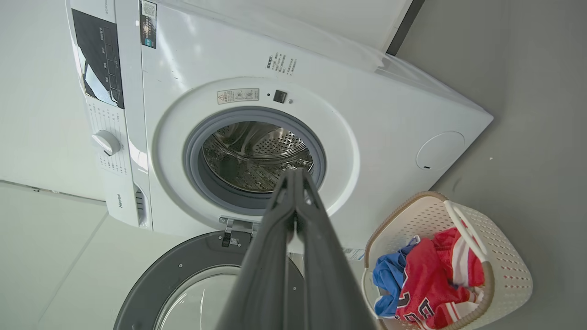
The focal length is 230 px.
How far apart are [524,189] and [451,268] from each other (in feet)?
0.701

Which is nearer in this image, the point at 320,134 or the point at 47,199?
the point at 320,134

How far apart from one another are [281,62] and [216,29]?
0.110 metres

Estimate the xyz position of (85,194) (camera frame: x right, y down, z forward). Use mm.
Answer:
(-1248, 181, 1351)

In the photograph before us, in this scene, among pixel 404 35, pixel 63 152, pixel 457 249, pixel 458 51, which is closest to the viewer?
pixel 457 249

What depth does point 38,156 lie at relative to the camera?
116.7 cm

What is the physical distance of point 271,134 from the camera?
0.898 metres

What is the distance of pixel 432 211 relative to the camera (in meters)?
0.512

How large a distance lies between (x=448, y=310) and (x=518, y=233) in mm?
199

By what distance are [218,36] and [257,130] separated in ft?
1.791

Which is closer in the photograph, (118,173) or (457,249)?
(457,249)

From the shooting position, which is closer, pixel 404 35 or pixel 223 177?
pixel 223 177

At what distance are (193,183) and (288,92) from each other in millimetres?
338

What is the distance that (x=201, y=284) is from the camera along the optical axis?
54.4 centimetres

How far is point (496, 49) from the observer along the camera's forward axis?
1.709 feet

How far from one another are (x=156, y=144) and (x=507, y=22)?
2.803ft

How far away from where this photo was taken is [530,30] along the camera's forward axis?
45.1 centimetres

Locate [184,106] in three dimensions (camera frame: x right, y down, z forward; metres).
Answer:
(-0.206, -0.113, 0.439)

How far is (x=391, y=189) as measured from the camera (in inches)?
23.18

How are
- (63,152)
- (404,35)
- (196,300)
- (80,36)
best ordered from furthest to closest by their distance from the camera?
(63,152)
(404,35)
(196,300)
(80,36)

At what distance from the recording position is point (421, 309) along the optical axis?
0.440 m

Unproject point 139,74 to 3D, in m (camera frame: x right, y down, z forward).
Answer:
(-0.266, -0.157, 0.393)

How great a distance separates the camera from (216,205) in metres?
0.634
